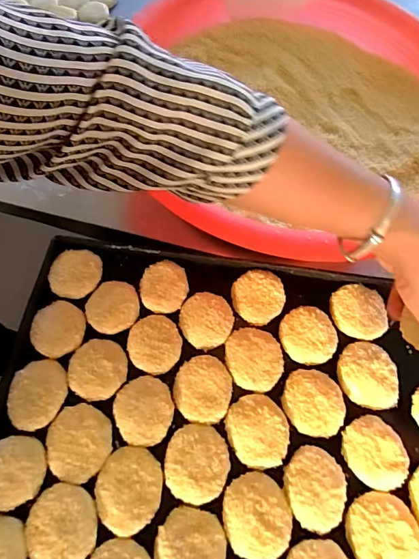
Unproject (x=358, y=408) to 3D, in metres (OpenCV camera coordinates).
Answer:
(0.150, 0.114, 0.460)

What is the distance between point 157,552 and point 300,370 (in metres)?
0.199

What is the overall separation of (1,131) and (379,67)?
50.6cm

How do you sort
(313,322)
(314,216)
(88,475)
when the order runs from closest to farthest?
(314,216), (88,475), (313,322)

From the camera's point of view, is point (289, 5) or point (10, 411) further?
point (289, 5)

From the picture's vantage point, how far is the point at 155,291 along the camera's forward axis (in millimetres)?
455

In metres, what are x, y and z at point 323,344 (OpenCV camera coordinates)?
(0.120, 0.053, 0.455)

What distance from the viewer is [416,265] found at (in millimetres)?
273

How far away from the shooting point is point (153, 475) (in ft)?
1.386

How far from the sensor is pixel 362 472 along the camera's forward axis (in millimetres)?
437

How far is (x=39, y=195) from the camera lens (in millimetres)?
500

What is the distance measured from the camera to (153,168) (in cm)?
25.2

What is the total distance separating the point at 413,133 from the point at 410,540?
0.395m

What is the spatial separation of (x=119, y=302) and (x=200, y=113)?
272 millimetres

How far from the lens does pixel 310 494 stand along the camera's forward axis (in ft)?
1.396

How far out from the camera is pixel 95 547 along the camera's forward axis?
0.408 m

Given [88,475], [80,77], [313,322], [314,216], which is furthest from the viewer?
[313,322]

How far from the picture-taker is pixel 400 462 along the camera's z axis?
434 mm

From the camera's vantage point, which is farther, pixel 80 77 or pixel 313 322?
pixel 313 322

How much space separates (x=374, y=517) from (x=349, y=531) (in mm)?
26

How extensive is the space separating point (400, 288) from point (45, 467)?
0.351m

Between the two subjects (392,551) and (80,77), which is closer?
(80,77)

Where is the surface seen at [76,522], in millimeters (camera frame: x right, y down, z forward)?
(-119, 192, 405)
